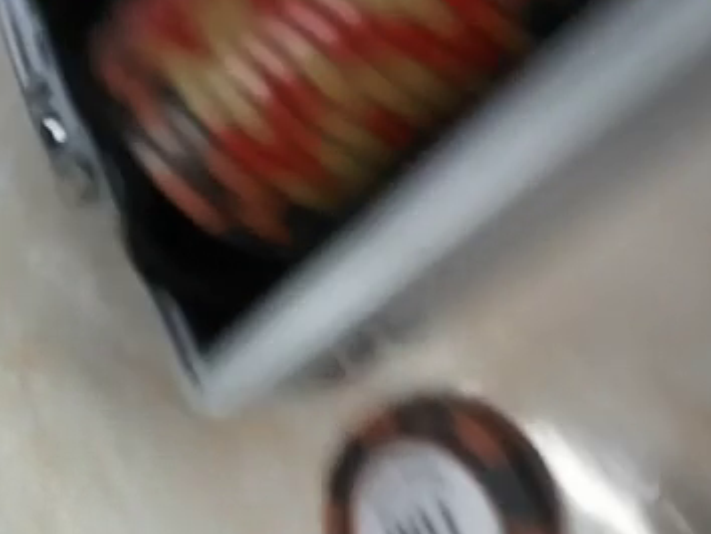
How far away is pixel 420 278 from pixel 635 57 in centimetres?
3.9

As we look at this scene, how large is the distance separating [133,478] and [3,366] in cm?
4.9

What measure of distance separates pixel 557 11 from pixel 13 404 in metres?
0.16

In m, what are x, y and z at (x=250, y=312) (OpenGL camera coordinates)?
(-0.013, -0.005, -0.124)

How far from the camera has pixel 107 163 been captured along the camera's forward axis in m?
0.14

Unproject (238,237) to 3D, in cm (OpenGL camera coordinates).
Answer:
(-1.4, 0.3, -12.4)

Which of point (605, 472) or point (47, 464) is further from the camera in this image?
point (47, 464)

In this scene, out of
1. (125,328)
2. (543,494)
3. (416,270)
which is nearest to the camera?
(416,270)

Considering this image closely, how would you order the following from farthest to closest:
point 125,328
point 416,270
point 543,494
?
1. point 125,328
2. point 543,494
3. point 416,270

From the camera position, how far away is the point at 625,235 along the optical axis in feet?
0.42

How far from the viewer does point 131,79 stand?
11.8 cm

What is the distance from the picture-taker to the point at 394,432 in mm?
151

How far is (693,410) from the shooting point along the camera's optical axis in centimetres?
12.2

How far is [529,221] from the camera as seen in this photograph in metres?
0.12

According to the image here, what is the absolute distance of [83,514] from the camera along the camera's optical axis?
0.20 metres

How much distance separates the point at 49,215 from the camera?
0.682 feet

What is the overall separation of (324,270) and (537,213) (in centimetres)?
2.6

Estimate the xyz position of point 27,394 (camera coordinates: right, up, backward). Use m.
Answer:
(-0.070, -0.027, -0.215)

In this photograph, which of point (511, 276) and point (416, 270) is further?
point (511, 276)

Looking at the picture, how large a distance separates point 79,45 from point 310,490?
7.7 cm

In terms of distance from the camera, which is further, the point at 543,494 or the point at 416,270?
the point at 543,494

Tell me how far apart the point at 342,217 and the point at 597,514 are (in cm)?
5.2

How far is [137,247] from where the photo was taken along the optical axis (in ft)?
0.42
